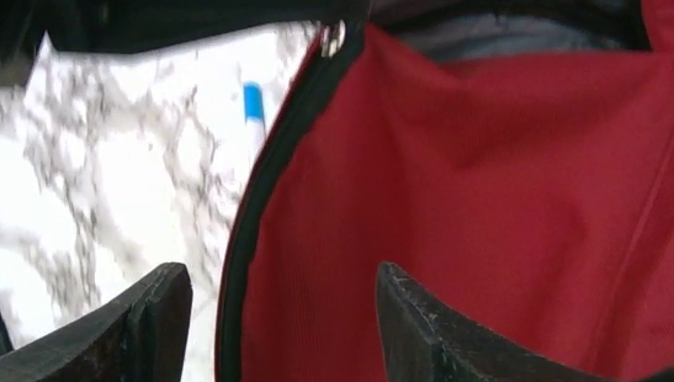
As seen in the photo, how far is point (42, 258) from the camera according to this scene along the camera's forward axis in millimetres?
391

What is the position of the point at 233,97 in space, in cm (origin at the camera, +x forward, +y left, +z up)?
(39.3, 7.7, 6.9)

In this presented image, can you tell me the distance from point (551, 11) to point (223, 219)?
0.764 feet

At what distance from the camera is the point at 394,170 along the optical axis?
10.06 inches

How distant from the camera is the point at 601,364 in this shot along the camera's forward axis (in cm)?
21.8

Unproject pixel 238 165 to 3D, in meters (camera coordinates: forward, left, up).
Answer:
(0.372, 0.070, 0.018)

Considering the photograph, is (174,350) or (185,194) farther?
(185,194)

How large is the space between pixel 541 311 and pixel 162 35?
194 millimetres

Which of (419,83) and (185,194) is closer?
(419,83)

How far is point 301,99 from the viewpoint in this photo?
0.560ft

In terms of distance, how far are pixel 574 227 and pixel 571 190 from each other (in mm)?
18

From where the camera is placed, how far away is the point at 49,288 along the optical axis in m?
0.380

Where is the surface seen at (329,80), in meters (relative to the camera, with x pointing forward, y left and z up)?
(0.172, 0.003, 0.035)

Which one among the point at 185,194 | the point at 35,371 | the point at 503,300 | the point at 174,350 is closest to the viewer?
the point at 35,371

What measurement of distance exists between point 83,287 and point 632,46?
377 mm

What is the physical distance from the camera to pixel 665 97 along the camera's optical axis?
260 millimetres

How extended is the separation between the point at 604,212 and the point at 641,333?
0.194 feet

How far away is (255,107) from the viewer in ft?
1.249

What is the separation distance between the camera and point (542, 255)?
0.825 ft

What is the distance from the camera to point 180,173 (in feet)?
1.256

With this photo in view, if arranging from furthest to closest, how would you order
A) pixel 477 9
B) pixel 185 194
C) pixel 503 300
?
pixel 185 194 → pixel 477 9 → pixel 503 300

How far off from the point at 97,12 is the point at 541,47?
23.8cm

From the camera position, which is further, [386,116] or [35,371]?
[386,116]
